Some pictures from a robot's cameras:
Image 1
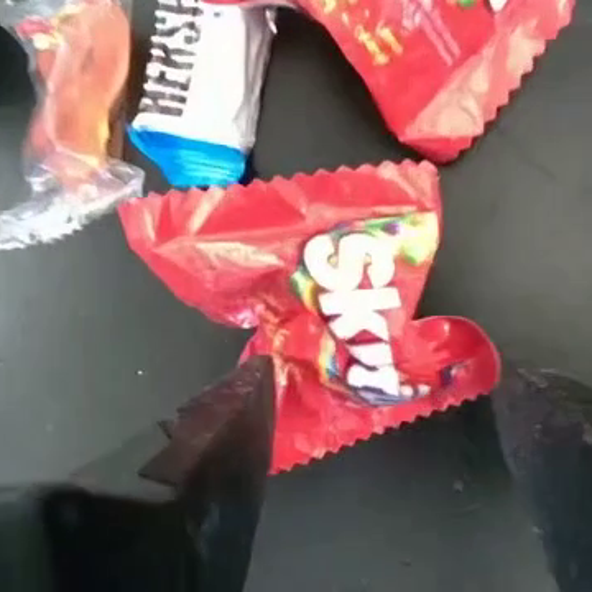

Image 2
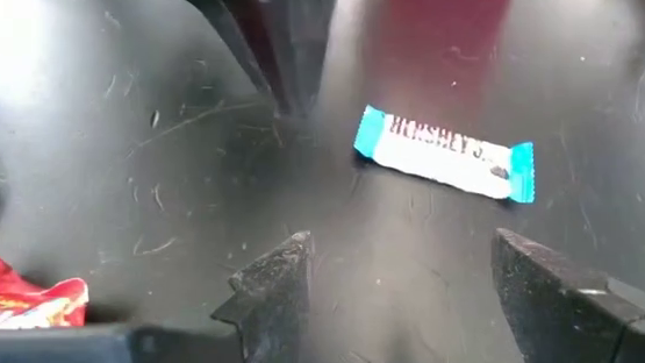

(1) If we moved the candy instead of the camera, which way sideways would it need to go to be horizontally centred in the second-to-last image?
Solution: right
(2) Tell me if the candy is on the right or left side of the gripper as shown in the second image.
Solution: right
